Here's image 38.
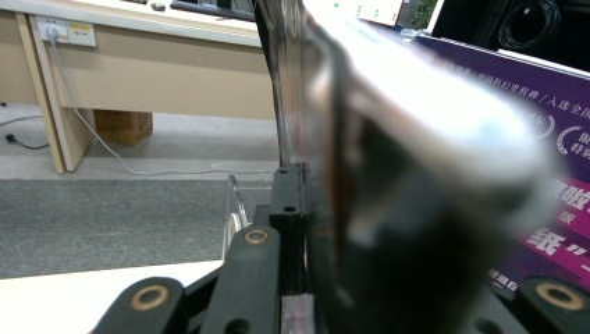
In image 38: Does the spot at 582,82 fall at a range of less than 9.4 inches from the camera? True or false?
true
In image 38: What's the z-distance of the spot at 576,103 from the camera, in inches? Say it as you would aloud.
six inches
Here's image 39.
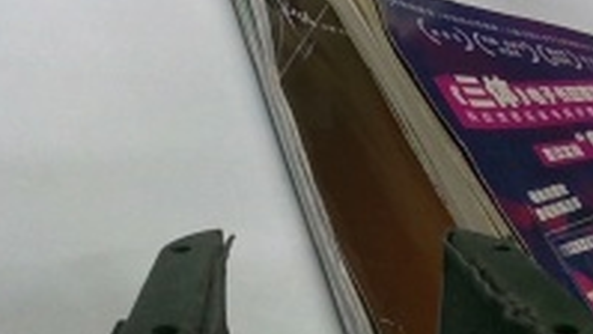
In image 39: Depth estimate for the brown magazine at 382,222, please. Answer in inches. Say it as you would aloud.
seven inches
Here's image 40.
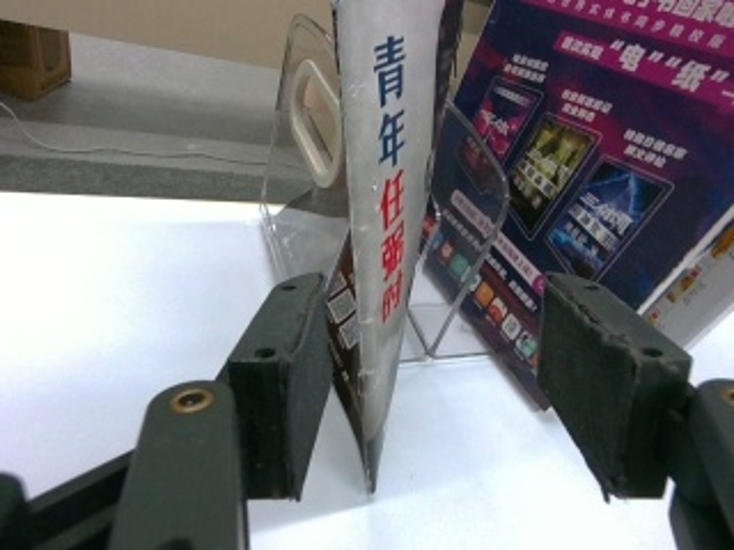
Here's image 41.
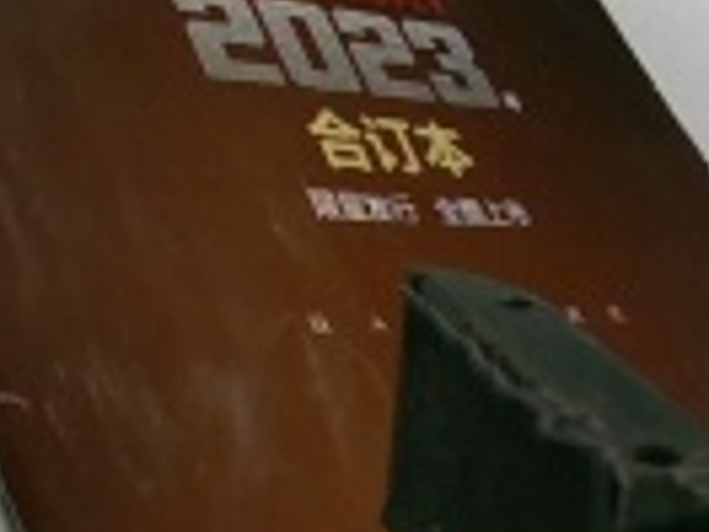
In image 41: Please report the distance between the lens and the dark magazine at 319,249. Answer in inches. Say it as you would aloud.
eight inches
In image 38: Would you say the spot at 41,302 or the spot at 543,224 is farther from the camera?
the spot at 41,302
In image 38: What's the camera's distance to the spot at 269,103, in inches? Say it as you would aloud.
fifty-eight inches
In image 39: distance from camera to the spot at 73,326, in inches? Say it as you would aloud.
five inches
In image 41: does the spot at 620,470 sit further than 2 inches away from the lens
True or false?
true
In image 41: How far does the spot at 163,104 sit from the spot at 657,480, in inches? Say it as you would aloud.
five inches
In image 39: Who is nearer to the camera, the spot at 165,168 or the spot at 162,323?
the spot at 162,323
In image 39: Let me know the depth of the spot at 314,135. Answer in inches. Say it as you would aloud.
eight inches
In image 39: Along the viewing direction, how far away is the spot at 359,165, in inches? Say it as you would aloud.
eight inches
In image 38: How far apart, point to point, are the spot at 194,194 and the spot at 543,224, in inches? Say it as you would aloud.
fifty-six inches
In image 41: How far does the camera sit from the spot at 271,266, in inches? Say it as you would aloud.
seven inches
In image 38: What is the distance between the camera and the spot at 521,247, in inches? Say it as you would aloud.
six inches
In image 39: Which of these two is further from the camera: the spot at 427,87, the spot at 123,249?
the spot at 427,87
